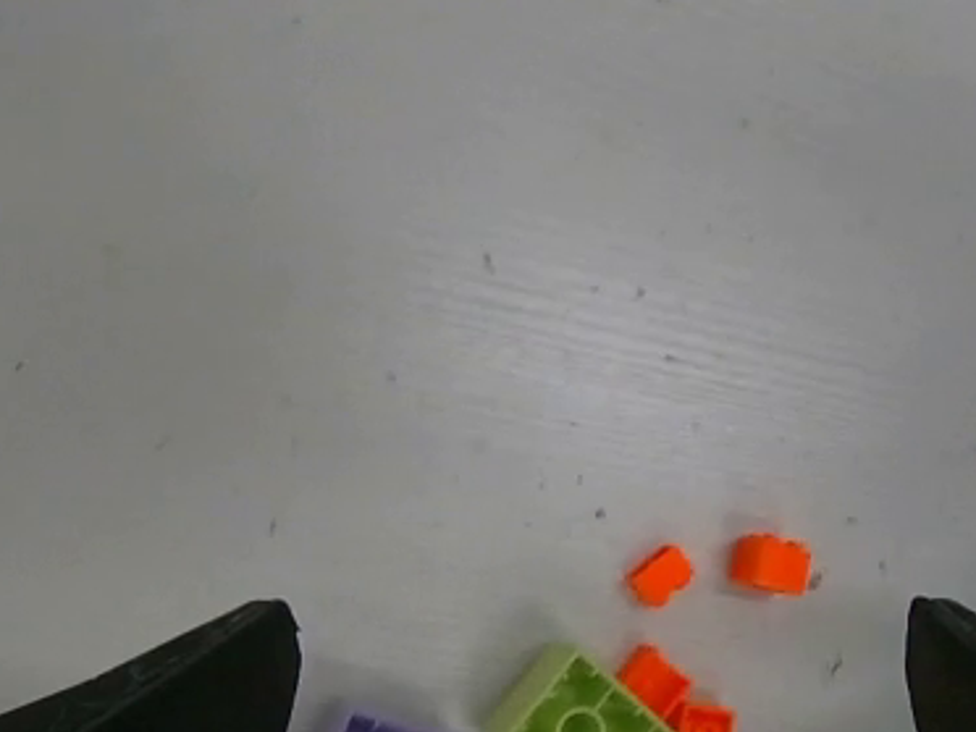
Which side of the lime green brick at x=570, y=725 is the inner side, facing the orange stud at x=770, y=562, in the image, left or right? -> right
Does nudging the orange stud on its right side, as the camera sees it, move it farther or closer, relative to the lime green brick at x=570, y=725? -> closer
